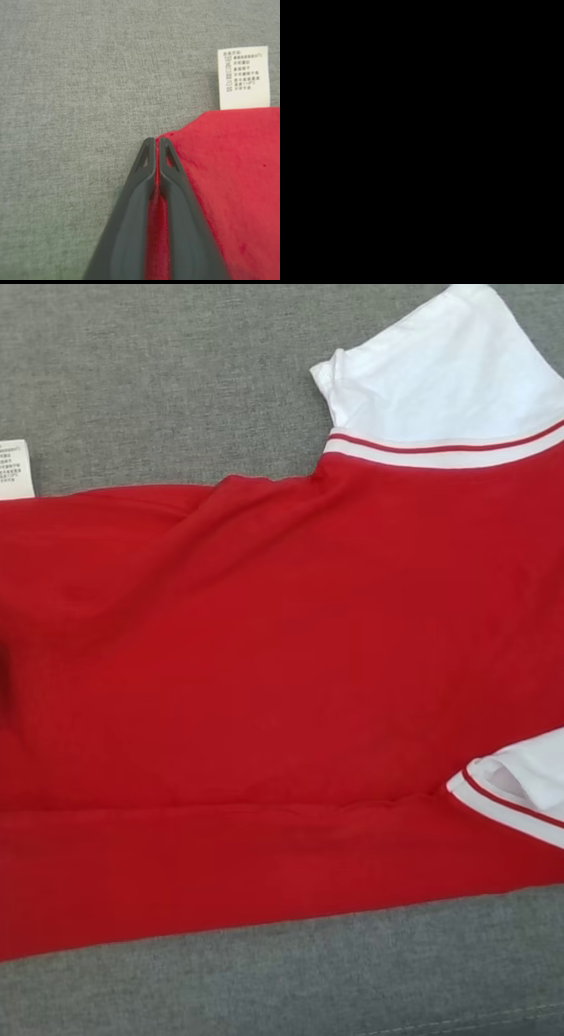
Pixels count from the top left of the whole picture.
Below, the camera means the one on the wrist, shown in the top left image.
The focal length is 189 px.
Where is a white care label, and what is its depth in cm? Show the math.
Position in the image: (243, 77)
Edges: (242, 47), (245, 108)
Size in the image = √((245 − 242)² + (108 − 47)²) = 61 px
Physical size ≈ 3.2 cm
Distance from the camera = focal length × physical size / size in the image = 189 × 3.2 / 61 = 9.9 cm
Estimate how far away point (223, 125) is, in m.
0.103
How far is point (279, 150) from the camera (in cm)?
10.1
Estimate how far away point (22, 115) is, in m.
0.097
